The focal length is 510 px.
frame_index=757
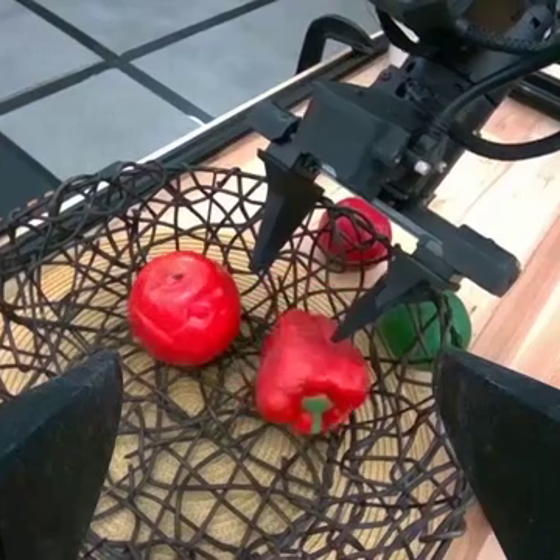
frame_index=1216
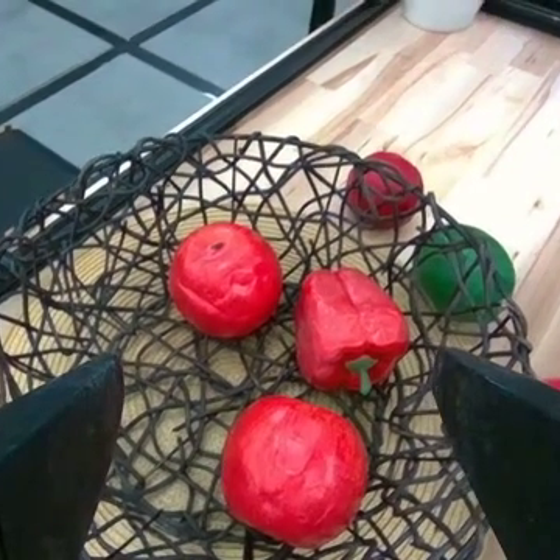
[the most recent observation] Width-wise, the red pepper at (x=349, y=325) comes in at 71 mm.
